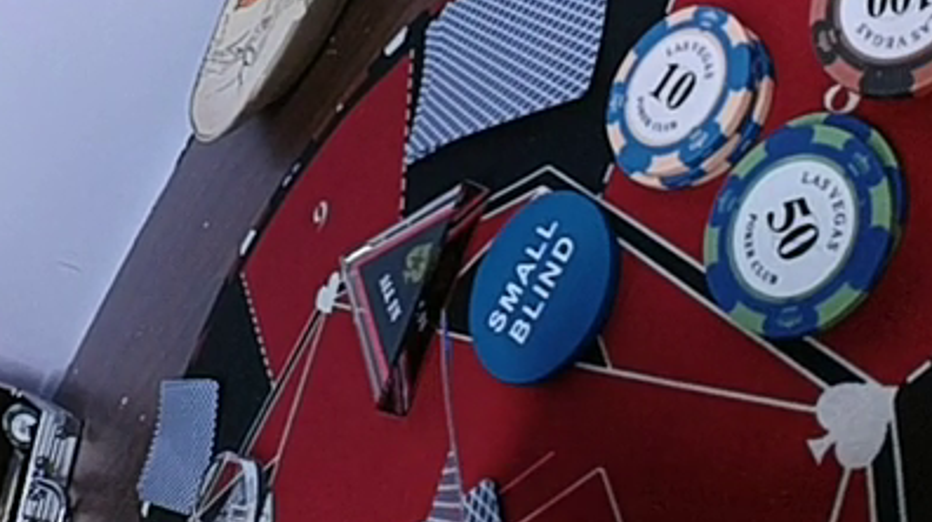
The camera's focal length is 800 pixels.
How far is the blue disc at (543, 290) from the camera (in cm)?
19.2
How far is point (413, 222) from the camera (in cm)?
23.9
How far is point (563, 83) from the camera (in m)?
0.215
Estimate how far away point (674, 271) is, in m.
0.161
